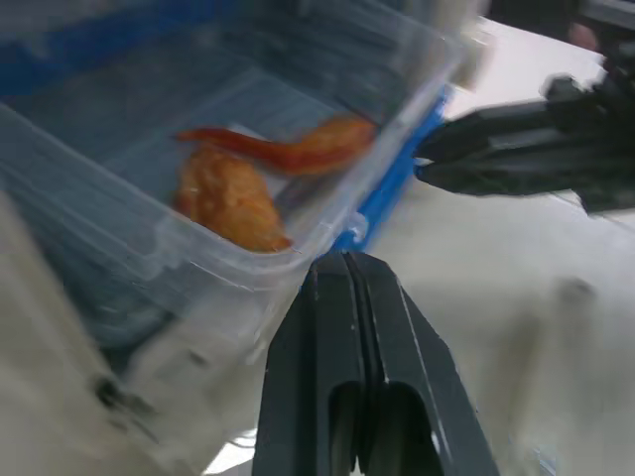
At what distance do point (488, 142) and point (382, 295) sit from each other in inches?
4.49

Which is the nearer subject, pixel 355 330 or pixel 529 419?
pixel 355 330

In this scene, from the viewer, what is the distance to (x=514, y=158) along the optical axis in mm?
154

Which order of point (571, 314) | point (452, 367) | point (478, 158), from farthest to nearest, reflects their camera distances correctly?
1. point (571, 314)
2. point (478, 158)
3. point (452, 367)

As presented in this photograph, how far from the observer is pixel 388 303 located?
0.226 ft

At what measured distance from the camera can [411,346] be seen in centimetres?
6.2

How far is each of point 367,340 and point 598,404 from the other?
6.94 inches

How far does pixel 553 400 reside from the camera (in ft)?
0.580

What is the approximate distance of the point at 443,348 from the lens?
0.063 metres

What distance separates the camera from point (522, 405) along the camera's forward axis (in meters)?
0.174

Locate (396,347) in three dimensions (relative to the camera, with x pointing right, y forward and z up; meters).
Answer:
(0.012, 0.062, -0.017)

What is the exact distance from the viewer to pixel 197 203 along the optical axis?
167mm

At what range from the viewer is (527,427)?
0.167 meters

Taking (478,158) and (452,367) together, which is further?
(478,158)

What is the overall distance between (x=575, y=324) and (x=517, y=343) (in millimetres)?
39

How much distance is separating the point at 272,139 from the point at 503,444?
0.188 m

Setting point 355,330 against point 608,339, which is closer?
point 355,330

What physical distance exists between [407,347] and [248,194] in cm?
12.3

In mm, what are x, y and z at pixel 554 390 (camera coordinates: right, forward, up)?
(110, 180, -71)

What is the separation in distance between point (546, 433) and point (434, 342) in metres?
0.146

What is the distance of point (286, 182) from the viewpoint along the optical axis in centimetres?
21.0

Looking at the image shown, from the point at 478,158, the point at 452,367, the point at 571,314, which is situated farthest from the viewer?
the point at 571,314

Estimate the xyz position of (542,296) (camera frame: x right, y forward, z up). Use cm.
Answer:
(12.6, 21.8, -3.2)
